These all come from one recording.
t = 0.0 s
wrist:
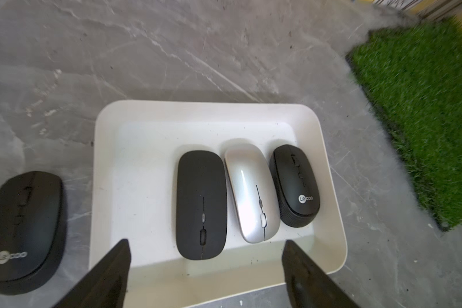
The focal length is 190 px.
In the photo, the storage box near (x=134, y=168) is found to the left of the gripper.
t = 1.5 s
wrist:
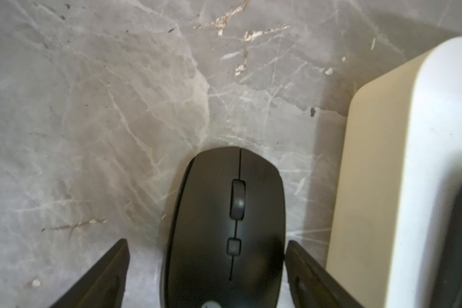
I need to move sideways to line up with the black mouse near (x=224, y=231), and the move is 0.01 meters right.
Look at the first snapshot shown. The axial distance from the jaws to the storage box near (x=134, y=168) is 0.13 meters.
